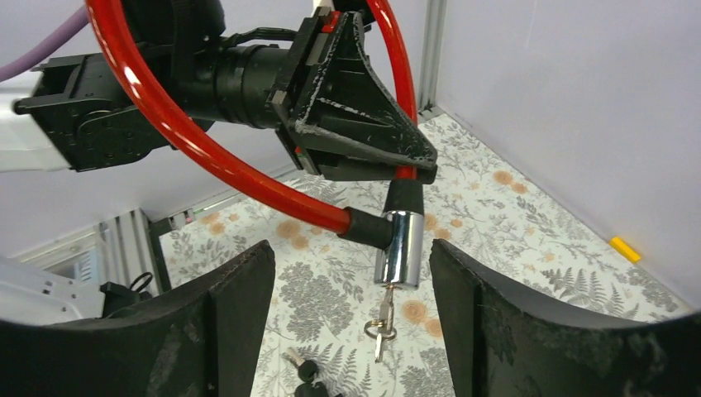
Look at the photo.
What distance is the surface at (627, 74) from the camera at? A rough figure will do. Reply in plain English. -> Judging by eye, the surface at (627, 74) is 50cm from the camera.
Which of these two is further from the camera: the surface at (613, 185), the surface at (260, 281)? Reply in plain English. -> For the surface at (613, 185) versus the surface at (260, 281), the deeper object is the surface at (613, 185).
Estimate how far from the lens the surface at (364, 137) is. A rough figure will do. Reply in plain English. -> The surface at (364, 137) lies at roughly 21cm from the camera.
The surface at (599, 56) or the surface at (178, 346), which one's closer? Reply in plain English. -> Between the surface at (178, 346) and the surface at (599, 56), the one closer to the camera is the surface at (178, 346).
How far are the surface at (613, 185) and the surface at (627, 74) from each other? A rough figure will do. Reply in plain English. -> The surface at (613, 185) and the surface at (627, 74) are 18cm apart.
